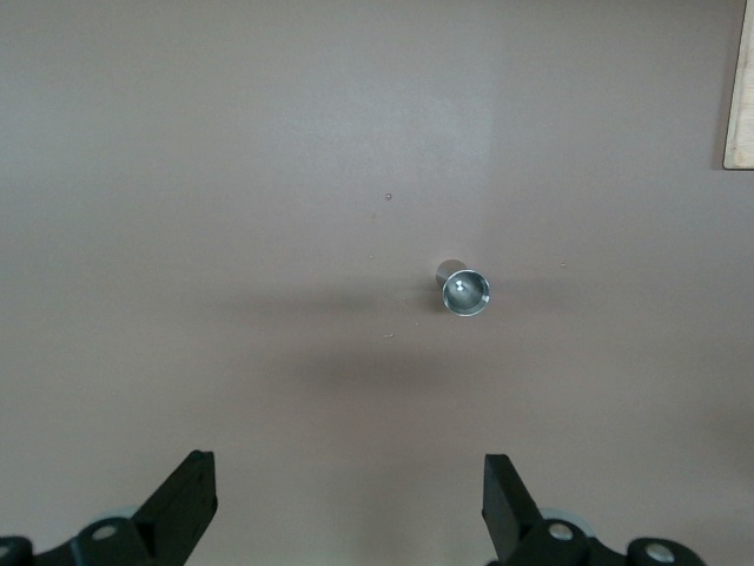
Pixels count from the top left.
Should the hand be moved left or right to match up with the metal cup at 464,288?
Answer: right
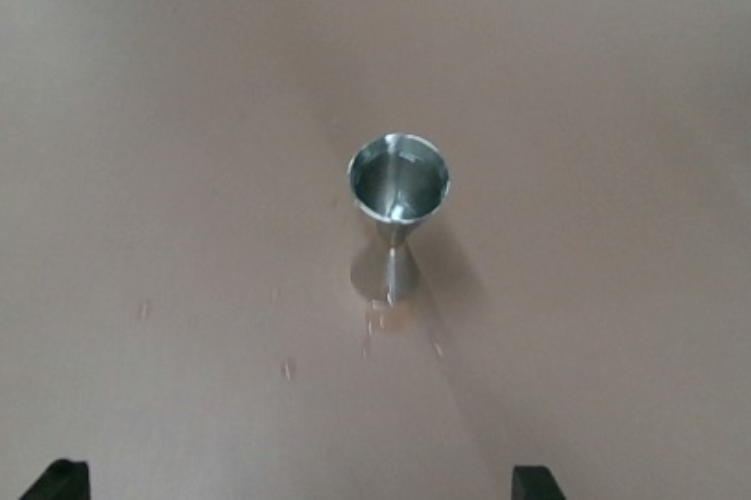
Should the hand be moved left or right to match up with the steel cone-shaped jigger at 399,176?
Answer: right
